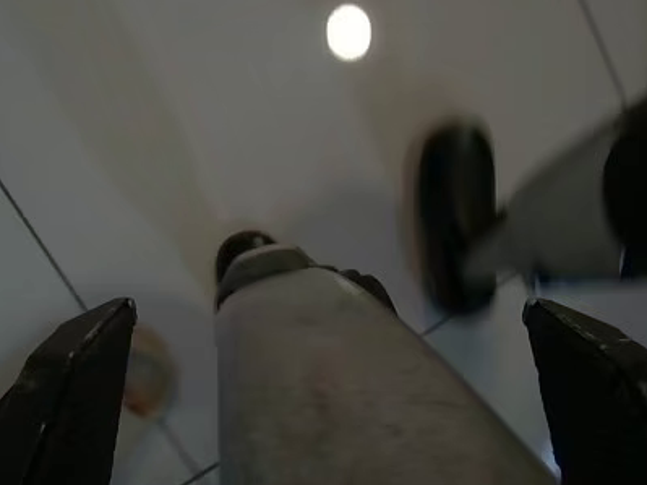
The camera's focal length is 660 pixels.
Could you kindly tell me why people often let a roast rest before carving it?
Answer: Resting helps the meat keep its juices when it is cut.
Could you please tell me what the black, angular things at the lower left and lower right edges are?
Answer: The gripper's fingers
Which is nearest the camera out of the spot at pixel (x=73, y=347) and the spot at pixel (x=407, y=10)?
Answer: spot at pixel (x=73, y=347)
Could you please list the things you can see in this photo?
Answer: There are two dark gripper fingers, a large greyish tapering object, a blurry dark object with a pale part beside it, a blurry brownish round thing, and a pale floor-like surface with dark lines and a bright spot.
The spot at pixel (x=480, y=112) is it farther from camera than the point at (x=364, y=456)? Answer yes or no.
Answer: yes
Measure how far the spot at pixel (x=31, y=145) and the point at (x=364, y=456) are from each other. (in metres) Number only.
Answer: 0.531
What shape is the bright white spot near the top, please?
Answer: Round, slightly oval
